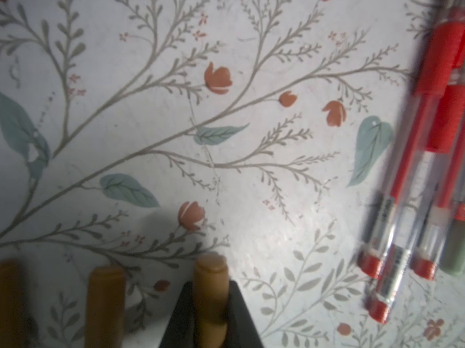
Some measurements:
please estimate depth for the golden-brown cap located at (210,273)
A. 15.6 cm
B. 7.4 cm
B. 7.4 cm
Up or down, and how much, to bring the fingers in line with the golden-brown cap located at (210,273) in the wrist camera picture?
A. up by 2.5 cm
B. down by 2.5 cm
A. up by 2.5 cm
